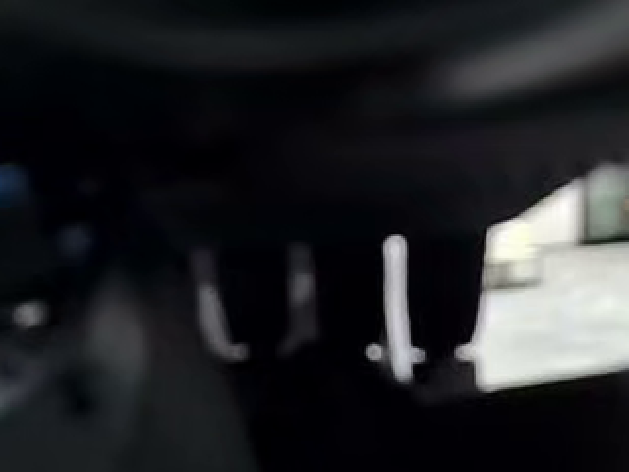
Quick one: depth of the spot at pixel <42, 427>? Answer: roughly 2.0 inches
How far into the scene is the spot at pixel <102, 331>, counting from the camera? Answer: roughly 2.2 inches
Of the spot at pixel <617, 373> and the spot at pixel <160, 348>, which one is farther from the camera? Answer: the spot at pixel <617, 373>
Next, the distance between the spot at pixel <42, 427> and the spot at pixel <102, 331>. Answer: roughly 0.4 inches
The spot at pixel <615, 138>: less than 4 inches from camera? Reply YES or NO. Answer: YES
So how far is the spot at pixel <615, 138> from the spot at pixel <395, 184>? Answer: roughly 0.9 inches
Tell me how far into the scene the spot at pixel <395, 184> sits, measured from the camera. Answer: roughly 2.7 inches
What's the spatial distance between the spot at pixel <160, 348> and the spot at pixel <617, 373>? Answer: roughly 2.6 inches
